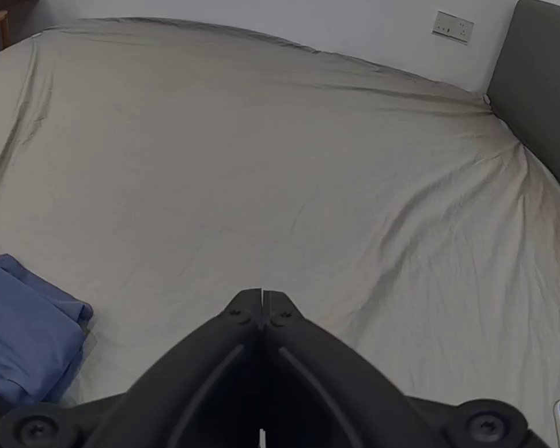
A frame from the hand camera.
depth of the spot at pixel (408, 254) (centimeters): 49.6
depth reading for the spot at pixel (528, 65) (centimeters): 91.1
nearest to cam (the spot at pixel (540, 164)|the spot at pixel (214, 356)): spot at pixel (214, 356)
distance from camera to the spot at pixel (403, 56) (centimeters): 121.6
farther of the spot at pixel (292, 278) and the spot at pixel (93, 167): spot at pixel (93, 167)
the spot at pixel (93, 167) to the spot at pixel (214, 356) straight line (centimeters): 53.6
